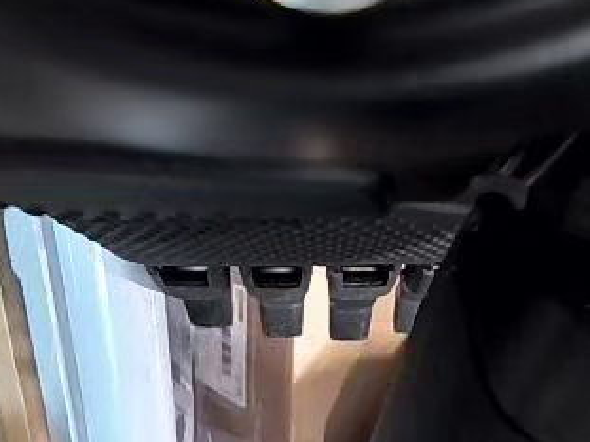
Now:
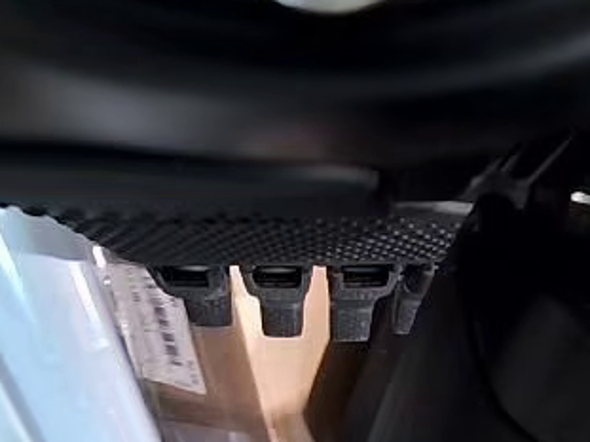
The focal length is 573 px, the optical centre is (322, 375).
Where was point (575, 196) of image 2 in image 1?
on the gripper
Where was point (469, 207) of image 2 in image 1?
on the gripper
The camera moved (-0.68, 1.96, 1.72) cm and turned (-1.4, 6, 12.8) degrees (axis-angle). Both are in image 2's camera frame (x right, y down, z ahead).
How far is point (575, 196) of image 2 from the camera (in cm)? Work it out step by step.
Match in image 1: it moves with the camera, so can't triangulate
Depth by eye: about 5.2 cm
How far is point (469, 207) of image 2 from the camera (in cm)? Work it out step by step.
Match in image 1: it moves with the camera, so can't triangulate
Depth by eye: about 6.2 cm
